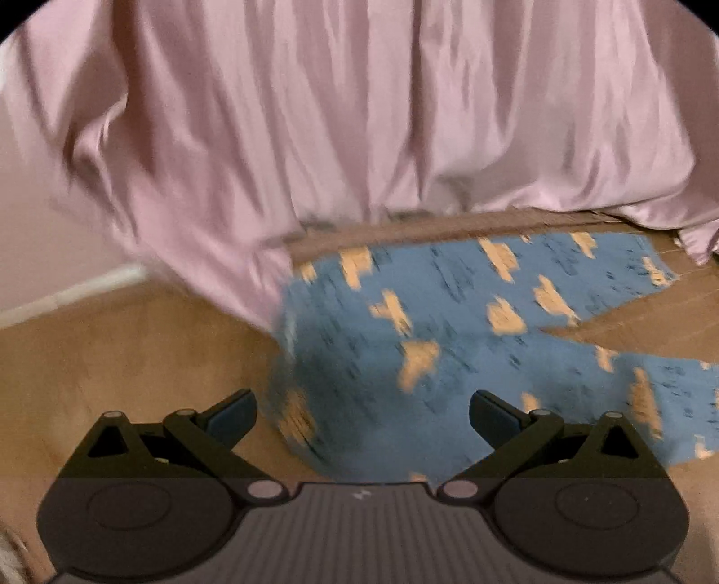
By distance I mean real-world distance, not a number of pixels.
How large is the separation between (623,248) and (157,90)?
2.469ft

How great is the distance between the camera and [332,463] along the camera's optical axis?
260 millimetres

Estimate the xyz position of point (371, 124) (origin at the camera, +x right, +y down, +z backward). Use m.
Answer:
(0.011, -0.278, -0.439)

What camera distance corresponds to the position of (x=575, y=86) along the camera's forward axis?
358mm

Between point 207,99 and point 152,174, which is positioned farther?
point 207,99

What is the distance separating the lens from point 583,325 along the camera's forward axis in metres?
0.337

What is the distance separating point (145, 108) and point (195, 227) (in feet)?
0.624

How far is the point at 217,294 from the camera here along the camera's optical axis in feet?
1.020

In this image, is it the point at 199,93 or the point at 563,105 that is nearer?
the point at 199,93

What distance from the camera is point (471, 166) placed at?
463 mm

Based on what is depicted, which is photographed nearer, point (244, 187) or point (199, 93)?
point (199, 93)

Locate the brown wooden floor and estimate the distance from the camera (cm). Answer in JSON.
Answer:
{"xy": [126, 350], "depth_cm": 34.4}

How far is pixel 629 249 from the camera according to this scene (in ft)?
1.447

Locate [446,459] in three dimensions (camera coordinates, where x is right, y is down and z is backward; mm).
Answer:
(70, 128, -254)

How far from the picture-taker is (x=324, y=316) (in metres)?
0.353

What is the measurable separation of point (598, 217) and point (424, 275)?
413mm

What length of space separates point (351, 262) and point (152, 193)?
25.3cm

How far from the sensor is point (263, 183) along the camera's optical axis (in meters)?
0.419
